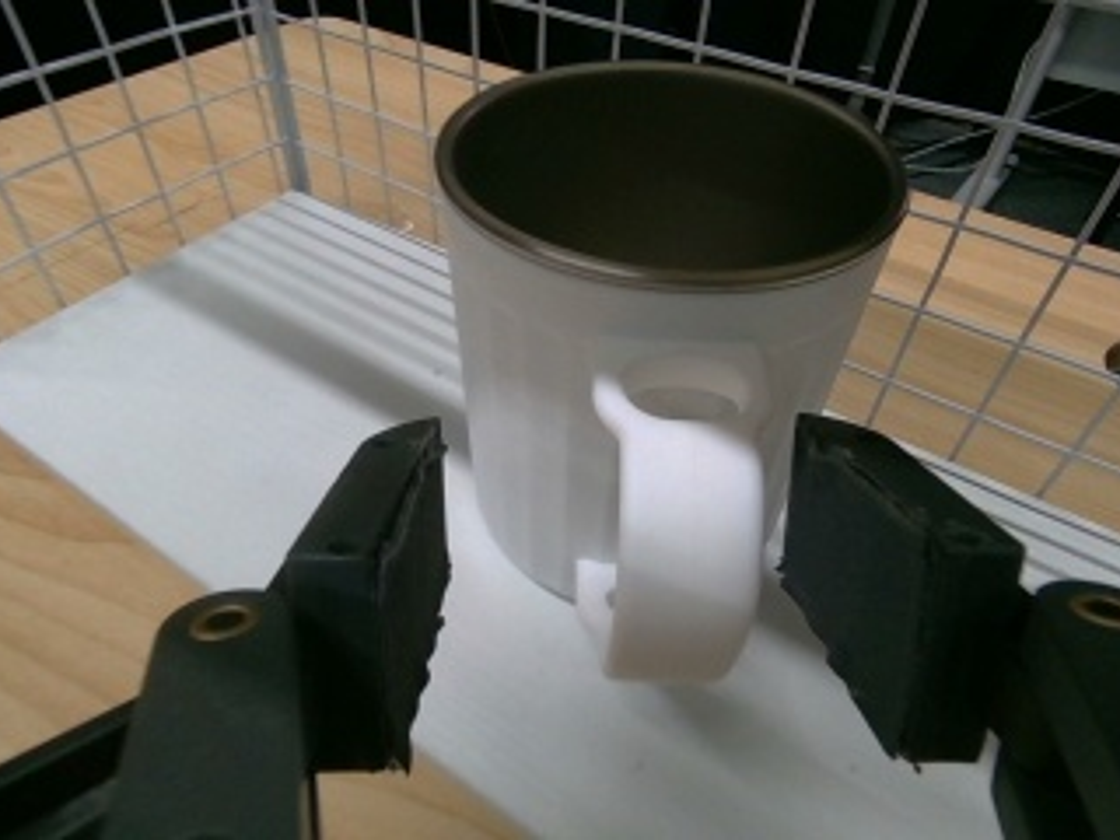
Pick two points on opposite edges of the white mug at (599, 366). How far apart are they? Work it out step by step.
Physical span: about 12.8 cm
Opposite edges: (523, 572), (711, 67)
Apparent span = sqrt((711 - 523)^2 + (572 - 67)^2) = 539 px
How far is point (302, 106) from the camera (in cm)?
42.8
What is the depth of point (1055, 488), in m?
0.24
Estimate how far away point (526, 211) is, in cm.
18.5
